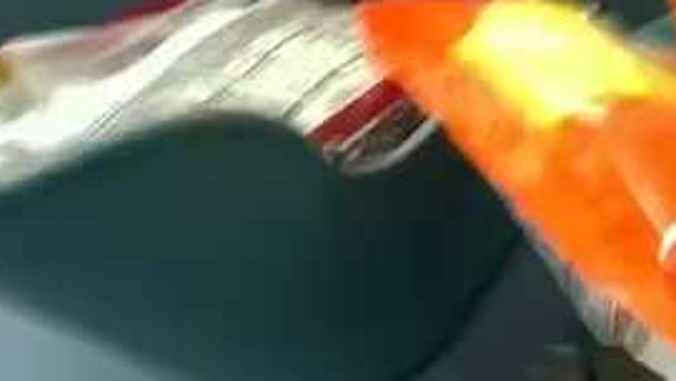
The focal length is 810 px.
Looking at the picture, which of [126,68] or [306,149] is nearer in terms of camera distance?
[306,149]

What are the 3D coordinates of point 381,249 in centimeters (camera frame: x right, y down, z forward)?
(0.8, 1.1, 14.8)

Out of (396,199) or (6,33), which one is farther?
(6,33)

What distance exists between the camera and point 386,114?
199mm

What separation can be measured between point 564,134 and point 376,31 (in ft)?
0.116

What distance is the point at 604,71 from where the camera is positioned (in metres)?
0.109

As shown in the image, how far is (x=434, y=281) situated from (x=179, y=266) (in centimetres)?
6.4

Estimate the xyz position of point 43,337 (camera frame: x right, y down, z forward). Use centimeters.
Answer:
(-8.3, 4.3, 25.5)

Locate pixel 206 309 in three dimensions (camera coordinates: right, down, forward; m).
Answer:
(-0.021, 0.020, 0.139)

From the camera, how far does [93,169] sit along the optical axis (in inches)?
4.00

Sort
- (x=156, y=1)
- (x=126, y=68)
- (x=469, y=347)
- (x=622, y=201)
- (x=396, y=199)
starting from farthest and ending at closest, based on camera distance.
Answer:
(x=156, y=1), (x=126, y=68), (x=469, y=347), (x=396, y=199), (x=622, y=201)

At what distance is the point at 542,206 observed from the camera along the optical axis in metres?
0.107

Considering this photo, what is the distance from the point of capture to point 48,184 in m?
0.101

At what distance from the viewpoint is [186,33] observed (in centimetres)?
23.4

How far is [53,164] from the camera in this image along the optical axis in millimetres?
99

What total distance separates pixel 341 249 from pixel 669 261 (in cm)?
6.0

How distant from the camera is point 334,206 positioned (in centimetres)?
13.0

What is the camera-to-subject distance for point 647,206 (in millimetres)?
100

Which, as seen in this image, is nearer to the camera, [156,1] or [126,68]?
[126,68]

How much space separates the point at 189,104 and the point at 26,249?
0.097 m

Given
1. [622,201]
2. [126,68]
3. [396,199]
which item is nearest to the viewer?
[622,201]

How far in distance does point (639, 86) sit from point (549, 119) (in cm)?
1.4

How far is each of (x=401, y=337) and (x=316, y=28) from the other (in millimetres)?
91
